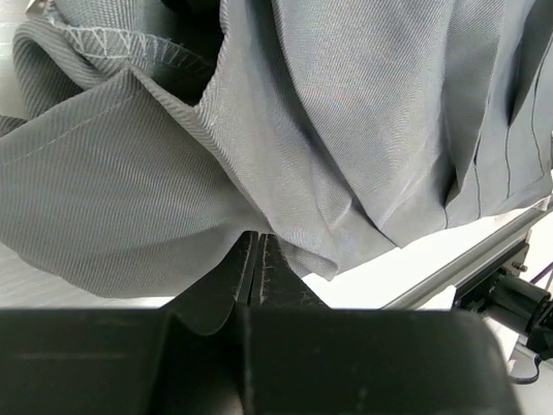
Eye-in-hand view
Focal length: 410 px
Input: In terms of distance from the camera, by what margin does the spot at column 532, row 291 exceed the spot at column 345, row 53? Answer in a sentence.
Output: The spot at column 532, row 291 sits deeper in the scene than the spot at column 345, row 53, by 339mm.
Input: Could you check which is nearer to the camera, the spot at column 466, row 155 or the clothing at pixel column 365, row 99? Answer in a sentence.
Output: For the spot at column 466, row 155 versus the clothing at pixel column 365, row 99, closer to the camera is the clothing at pixel column 365, row 99.
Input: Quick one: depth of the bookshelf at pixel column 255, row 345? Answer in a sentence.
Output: I'd need a view that shows the bookshelf, and this one doesn't.
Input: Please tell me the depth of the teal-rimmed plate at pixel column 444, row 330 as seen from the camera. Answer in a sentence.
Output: I don't see the teal-rimmed plate anywhere in the frame.
